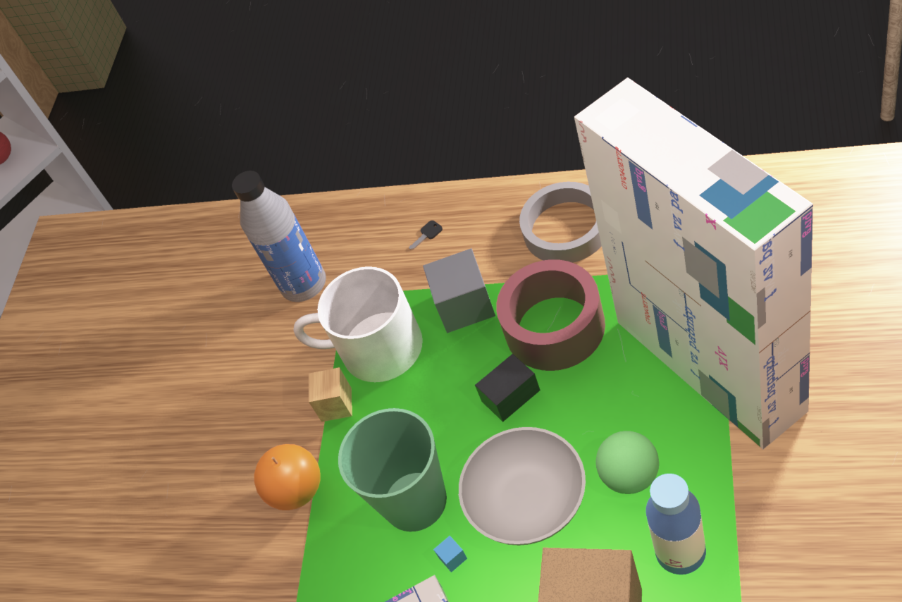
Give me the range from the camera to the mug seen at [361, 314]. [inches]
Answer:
48.7 inches
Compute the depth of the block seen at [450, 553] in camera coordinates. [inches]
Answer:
41.1 inches
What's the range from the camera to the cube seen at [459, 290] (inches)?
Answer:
46.2 inches
